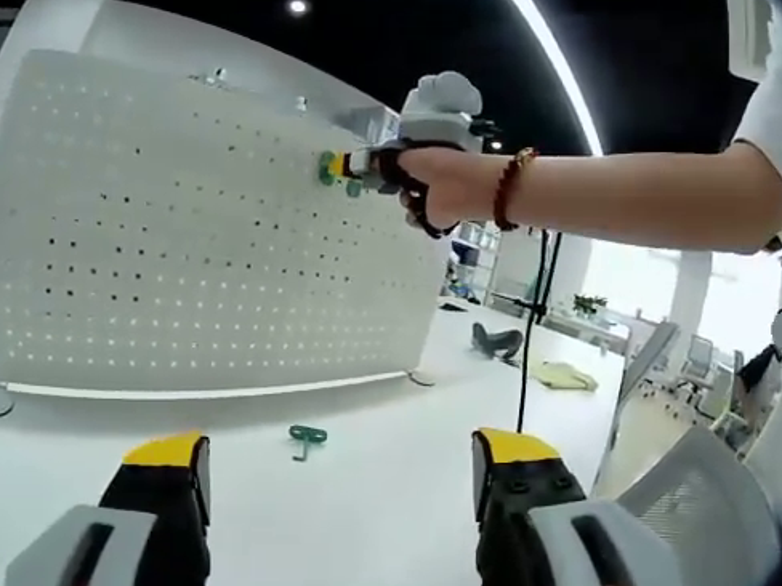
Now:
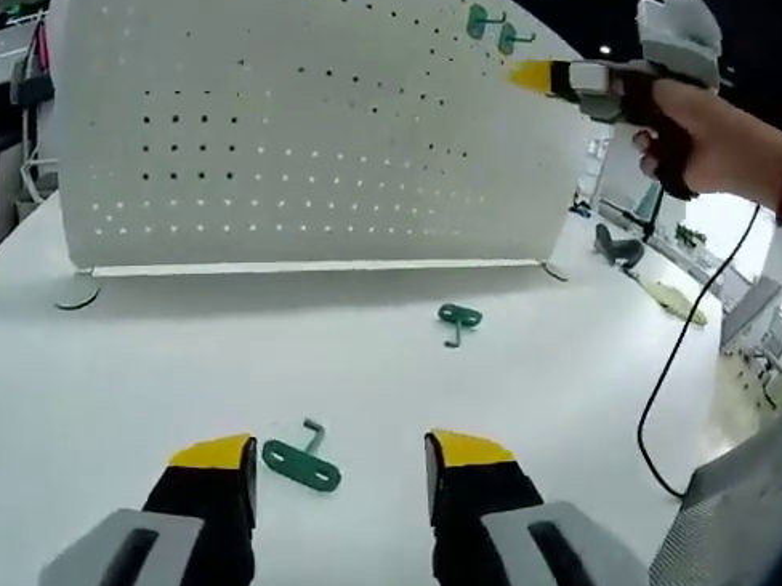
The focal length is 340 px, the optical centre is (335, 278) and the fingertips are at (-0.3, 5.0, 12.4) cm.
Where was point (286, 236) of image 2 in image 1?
[163, 363]
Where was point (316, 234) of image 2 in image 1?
[187, 363]
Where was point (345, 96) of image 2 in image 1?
[208, 235]
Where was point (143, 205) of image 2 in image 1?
[50, 328]
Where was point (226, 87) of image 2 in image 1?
[116, 224]
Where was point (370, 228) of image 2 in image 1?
[233, 358]
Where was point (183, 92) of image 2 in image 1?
[82, 220]
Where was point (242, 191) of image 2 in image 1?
[127, 319]
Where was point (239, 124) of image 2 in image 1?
[126, 253]
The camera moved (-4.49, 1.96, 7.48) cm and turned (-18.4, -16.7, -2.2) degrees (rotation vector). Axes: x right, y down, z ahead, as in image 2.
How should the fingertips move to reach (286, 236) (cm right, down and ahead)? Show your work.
In image 1: (163, 363)
Lens distortion: too large to triangulate
Estimated depth ≈ 33.7 cm
Right of the camera = (x − centre x) × depth ÷ focal length = (286 − 335) × 33.7 ÷ 340 = -4.9 cm
Down from the camera = (y − centre y) × depth ÷ focal length = (236 − 278) × 33.7 ÷ 340 = -4.2 cm
Offset = (right, down, depth) − fingertips = (-4.9, -4.2, 33.7) − (-0.3, 5.0, 12.4) = (-4.6, -9.2, 21.3) cm
If I closed now, would that point be between the fingertips? no
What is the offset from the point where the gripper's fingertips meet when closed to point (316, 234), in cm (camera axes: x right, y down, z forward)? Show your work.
In image 1: (187, 363)
Lens distortion: too large to triangulate
Estimated depth ≈ 34.8 cm
Right of the camera = (x − centre x) × depth ÷ focal length = (316 − 335) × 34.8 ÷ 340 = -1.9 cm
Down from the camera = (y − centre y) × depth ÷ focal length = (234 − 278) × 34.8 ÷ 340 = -4.5 cm
Offset = (right, down, depth) − fingertips = (-1.9, -4.5, 34.8) − (-0.3, 5.0, 12.4) = (-1.6, -9.5, 22.4) cm
If I closed now, would that point be between the fingertips? no
